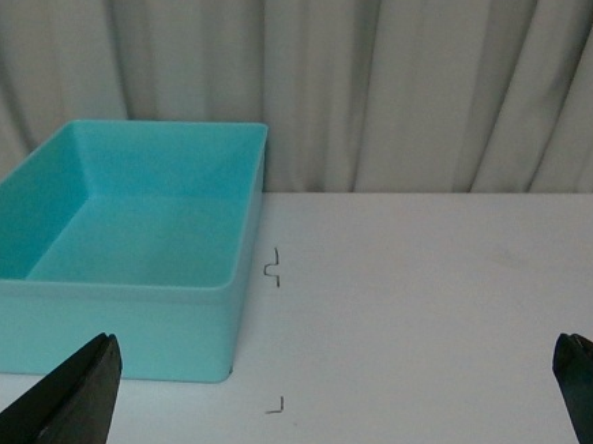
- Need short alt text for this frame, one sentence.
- An empty turquoise container on a white table in front of a light grey curtain, seen between dark gripper fingers.
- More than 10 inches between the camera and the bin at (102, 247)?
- yes
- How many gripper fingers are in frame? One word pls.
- Two
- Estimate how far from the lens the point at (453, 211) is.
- about 26.8 inches
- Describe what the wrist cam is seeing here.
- An empty teal bin sits on the left side of a white tabletop, with pale grey curtains hanging behind it. The rest of the table is clear apart from a few small dark marks on the surface. Two dark gripper fingers show at the lower left and right edges.
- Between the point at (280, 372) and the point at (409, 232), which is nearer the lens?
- the point at (280, 372)
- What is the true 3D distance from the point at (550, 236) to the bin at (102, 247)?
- about 20.0 inches
